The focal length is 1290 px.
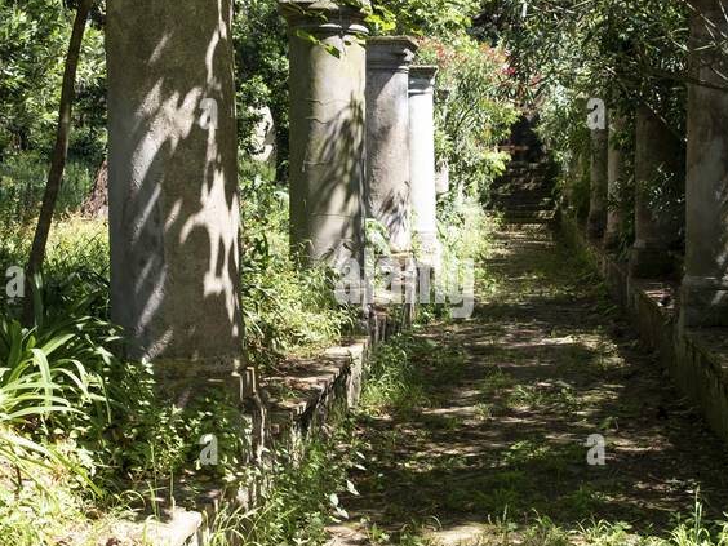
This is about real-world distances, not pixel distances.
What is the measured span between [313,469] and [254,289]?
8.18 ft

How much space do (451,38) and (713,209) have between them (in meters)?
9.91

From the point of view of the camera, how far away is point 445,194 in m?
20.7

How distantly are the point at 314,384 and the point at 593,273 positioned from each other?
9868 mm

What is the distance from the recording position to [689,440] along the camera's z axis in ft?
26.2

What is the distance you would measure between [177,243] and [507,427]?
11.6ft

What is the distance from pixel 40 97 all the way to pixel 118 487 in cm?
891

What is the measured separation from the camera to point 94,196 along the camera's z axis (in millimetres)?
18559

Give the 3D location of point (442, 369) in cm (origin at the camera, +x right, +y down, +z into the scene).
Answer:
(65, 81, 1069)

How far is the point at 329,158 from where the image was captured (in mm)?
10832

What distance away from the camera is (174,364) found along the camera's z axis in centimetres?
571

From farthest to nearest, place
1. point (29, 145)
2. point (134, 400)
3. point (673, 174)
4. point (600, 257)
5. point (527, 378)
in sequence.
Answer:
point (29, 145) > point (600, 257) > point (673, 174) > point (527, 378) > point (134, 400)

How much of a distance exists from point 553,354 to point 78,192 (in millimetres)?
8827

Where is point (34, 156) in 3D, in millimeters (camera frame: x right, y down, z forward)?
(-6337, -2217, 25213)

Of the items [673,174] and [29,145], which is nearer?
[673,174]

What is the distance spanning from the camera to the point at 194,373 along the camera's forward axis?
226 inches

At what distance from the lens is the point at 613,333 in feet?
41.5

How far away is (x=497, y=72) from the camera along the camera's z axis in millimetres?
21608

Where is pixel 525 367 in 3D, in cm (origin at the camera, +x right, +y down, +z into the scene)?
(136, 80, 1079)

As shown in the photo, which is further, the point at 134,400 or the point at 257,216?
the point at 257,216

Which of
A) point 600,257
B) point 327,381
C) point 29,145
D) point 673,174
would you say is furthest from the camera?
point 29,145

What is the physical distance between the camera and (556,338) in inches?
488
